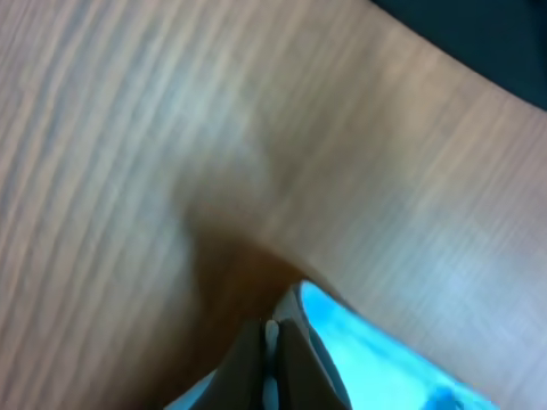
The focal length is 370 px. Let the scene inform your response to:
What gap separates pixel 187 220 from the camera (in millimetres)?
180

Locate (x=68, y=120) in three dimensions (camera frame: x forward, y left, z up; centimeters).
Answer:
(16.9, 9.5, 3.9)

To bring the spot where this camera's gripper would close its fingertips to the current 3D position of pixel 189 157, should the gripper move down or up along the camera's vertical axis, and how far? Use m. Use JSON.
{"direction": "up", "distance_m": 0.057}

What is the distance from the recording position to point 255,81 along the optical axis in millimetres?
170

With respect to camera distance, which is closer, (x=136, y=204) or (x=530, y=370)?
(x=136, y=204)

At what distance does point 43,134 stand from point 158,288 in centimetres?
9.1

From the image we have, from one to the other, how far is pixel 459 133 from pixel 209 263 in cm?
13.8

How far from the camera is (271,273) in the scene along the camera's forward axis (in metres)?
0.187

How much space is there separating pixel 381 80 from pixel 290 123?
0.154ft

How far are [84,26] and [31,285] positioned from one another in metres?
0.127

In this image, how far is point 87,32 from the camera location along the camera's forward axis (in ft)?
0.532

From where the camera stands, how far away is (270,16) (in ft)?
0.541

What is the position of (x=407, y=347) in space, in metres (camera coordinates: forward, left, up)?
(0.198, -0.072, -0.077)

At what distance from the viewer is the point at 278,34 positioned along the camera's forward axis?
0.546 feet

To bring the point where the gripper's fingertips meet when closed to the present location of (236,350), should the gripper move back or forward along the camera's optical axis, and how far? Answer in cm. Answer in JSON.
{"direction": "back", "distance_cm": 2.1}

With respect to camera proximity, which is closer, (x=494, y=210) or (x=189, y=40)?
(x=189, y=40)

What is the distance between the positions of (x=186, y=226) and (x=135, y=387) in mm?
94

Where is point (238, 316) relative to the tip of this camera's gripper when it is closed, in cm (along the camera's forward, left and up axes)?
(9.5, 1.7, -2.3)

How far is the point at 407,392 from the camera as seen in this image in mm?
197

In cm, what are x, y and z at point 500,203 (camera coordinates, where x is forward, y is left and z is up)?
(18.6, -11.4, 0.1)

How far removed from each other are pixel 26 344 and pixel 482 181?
0.806 feet

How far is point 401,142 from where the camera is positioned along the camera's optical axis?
0.178 metres

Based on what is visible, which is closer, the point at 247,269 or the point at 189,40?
the point at 189,40

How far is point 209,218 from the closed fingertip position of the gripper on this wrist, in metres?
0.095

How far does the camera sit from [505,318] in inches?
7.81
